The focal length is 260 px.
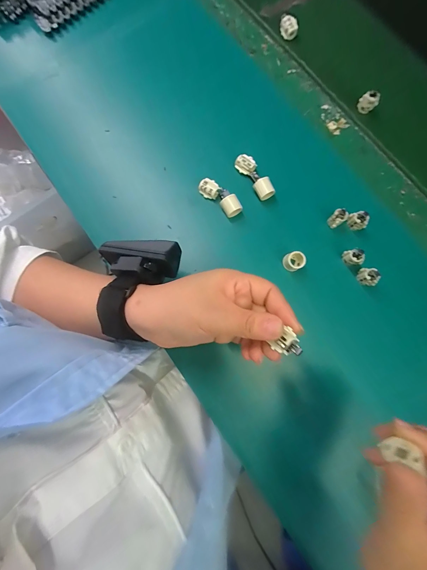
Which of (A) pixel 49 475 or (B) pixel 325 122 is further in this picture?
(B) pixel 325 122

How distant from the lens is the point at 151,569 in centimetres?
14.0

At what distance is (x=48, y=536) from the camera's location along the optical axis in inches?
5.34

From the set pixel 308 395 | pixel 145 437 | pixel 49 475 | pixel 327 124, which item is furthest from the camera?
pixel 308 395

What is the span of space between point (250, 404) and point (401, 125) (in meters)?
0.604

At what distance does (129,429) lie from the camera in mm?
170

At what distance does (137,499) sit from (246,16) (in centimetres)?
54.9

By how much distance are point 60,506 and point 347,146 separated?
425 millimetres

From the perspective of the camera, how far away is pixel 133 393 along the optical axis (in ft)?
0.636

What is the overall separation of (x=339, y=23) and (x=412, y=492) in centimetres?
58.2

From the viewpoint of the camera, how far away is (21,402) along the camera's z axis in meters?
0.143

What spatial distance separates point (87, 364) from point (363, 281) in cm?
27.4

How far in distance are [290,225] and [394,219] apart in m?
0.119

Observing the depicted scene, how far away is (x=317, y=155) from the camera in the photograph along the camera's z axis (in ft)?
1.074

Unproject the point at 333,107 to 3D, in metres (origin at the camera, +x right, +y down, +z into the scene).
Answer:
(0.155, -0.229, 0.339)

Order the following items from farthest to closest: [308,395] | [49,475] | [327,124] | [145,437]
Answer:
1. [308,395]
2. [327,124]
3. [145,437]
4. [49,475]

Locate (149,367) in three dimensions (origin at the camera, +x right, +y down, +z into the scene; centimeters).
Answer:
(-6.2, 8.0, 25.8)

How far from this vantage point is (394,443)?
16.6cm

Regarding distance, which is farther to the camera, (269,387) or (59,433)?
(269,387)

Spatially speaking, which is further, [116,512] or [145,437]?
[145,437]

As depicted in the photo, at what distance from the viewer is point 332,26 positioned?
15.99 inches

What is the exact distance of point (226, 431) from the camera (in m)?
0.373

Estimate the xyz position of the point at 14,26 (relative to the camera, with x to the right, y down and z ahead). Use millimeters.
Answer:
(-277, -360, 368)
